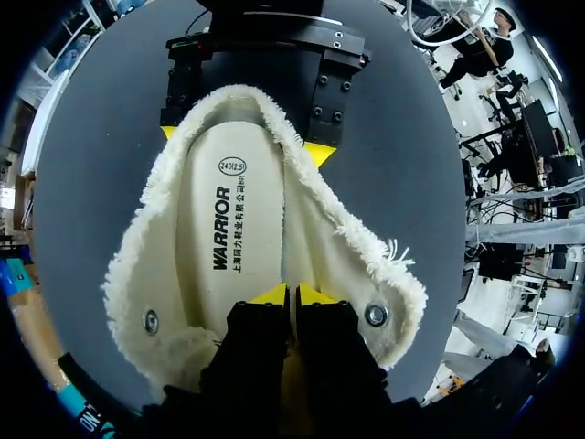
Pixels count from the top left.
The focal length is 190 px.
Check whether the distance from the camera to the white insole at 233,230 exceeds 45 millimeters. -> yes
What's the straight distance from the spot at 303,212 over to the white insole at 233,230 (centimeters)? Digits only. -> 4.2
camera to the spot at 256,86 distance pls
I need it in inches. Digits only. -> 5.5
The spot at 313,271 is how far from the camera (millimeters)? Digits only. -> 101
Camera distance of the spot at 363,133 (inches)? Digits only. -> 6.0
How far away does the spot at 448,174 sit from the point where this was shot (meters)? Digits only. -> 0.170
